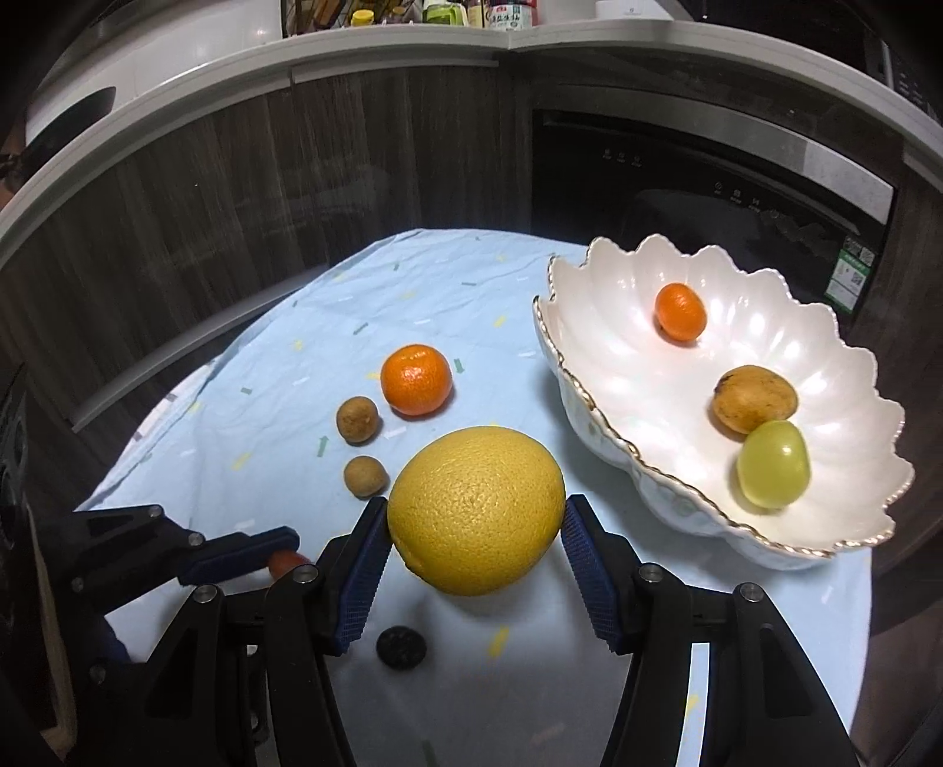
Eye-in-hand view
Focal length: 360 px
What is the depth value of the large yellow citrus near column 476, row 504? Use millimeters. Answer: Close to 95 mm.
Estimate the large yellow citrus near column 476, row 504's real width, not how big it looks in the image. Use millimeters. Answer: Something like 55 mm.
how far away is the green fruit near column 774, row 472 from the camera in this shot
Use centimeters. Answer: 13.4 cm, roughly.
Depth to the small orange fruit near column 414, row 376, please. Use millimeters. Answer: It's roughly 211 mm from the lens.
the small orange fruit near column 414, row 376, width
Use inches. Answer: About 1.7 in.
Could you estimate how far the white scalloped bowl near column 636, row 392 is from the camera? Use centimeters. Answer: Close to 22.3 cm.
